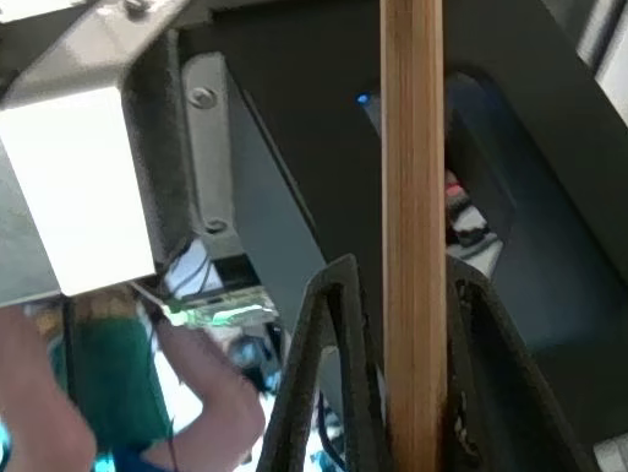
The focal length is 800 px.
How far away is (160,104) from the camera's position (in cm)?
36.4

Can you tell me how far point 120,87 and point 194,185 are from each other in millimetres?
77

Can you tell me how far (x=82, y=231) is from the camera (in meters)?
0.393

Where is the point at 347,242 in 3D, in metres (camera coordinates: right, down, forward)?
(0.011, 0.003, 0.284)

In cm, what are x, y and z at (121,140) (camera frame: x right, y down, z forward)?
(-8.5, -4.1, 35.6)

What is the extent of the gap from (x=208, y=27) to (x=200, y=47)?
12mm

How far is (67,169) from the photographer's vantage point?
36.2 cm

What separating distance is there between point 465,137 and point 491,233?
0.043m

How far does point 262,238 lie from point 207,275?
10.0 cm

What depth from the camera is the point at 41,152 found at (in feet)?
1.152

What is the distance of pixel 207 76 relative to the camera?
354mm

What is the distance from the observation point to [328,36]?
35.1cm

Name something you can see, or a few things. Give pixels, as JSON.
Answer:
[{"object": "person", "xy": [89, 450]}]

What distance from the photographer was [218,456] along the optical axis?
1.410 meters

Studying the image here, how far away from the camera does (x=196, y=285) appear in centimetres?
46.8
